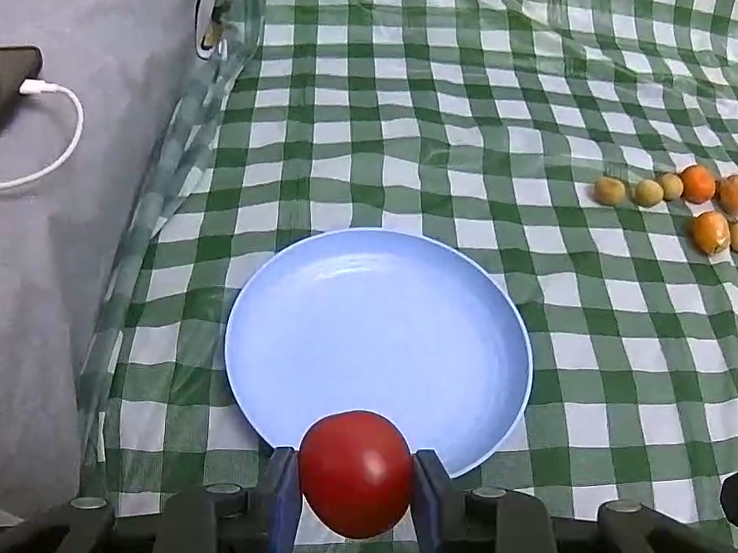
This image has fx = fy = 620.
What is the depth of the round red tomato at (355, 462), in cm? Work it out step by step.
True size ≈ 3.0 cm
Edge pixels: (355, 411), (355, 539)
Size in pixels = 539 − 411 = 128 px
Distance from the camera = focal length × true size ÷ size in pixels = 620 × 3.0 ÷ 128 = 14.5 cm
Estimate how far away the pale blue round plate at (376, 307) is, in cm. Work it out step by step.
True size ≈ 19.8 cm
Edge pixels: (228, 322), (532, 367)
Size in pixels = √((532 − 228)² + (367 − 322)²) = 307 px
Distance from the camera = focal length × true size ÷ size in pixels = 620 × 19.8 ÷ 307 = 40.0 cm
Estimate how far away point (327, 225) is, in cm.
45.8
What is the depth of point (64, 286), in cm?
32.8
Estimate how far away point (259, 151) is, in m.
0.521
